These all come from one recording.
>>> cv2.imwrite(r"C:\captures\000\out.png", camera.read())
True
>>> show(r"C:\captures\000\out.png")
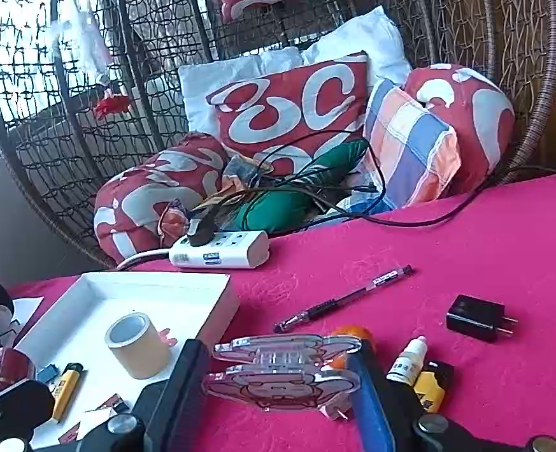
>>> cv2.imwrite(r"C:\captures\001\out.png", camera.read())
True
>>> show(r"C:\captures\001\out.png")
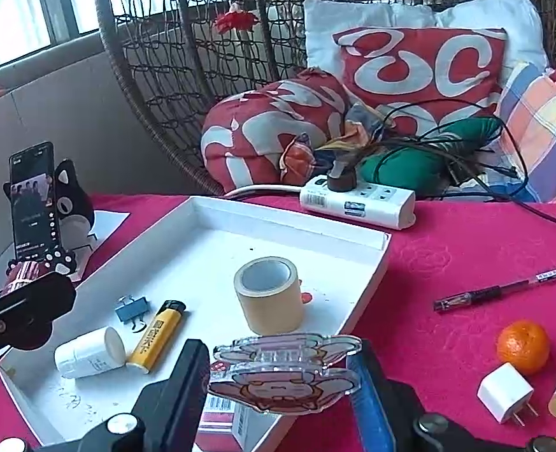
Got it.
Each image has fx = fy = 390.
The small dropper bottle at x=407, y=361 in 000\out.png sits 0.262 metres from the camera.
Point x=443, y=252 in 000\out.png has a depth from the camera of 0.381 metres.
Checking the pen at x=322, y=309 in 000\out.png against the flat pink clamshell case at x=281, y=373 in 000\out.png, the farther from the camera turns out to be the pen.
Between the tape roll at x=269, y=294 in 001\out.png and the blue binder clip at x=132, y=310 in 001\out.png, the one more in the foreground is the tape roll.
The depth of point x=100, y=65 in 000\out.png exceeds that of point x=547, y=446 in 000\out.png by 0.600 metres.
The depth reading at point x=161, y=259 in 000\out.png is 0.555 metres.
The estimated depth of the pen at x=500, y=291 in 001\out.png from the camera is 0.295 metres.
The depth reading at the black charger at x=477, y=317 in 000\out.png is 0.271 metres.
